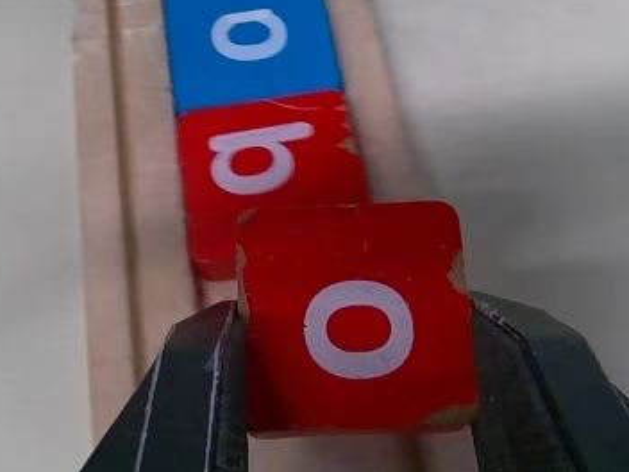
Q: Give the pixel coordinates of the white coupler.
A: This photo doesn't show any white coupler.
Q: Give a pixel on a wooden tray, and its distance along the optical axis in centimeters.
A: <120, 210>, 12.5 centimetres
